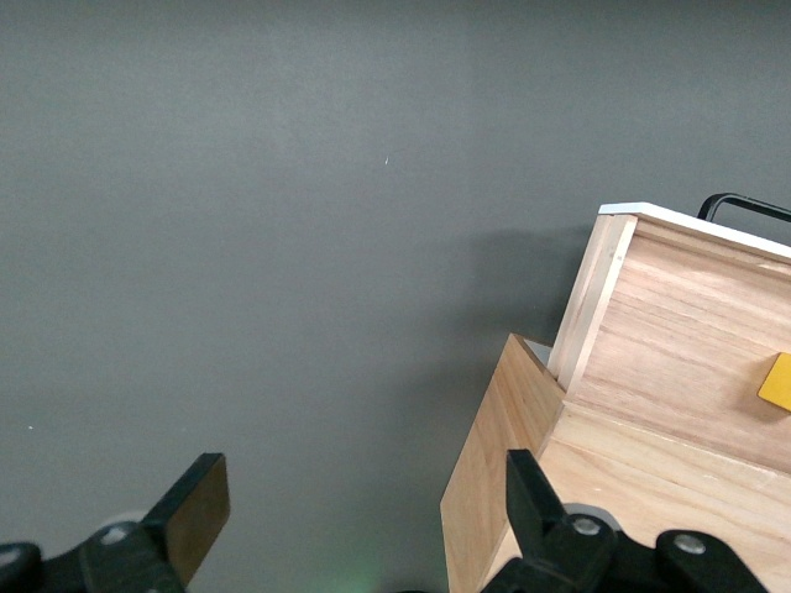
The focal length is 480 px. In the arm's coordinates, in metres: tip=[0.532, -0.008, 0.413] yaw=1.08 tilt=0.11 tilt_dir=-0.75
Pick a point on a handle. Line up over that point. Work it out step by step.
Handle: at (712, 203)
Spot straight below the gripper: (400, 284)
Gap right in the picture ≈ 0.278 m
Gap up in the picture ≈ 0.092 m
Picture right, in the arm's axes = (cos(yaw), sin(yaw)) = (cos(1.08), sin(1.08)) = (0.471, 0.882)
Picture up, in the arm's axes = (-sin(yaw), cos(yaw)) = (-0.882, 0.471)
Move = gap right * picture right + gap up * picture up = 0.278 * (0.471, 0.882) + 0.092 * (-0.882, 0.471) = (0.050, 0.289) m
Goal = tip + move = (0.532, -0.008) + (0.050, 0.289) = (0.582, 0.281) m
Length of the move = sqrt(0.050^2 + 0.289^2) = 0.293 m
Lined up to begin with (within 0.02 m)? 0.293 >= 0.02, so no
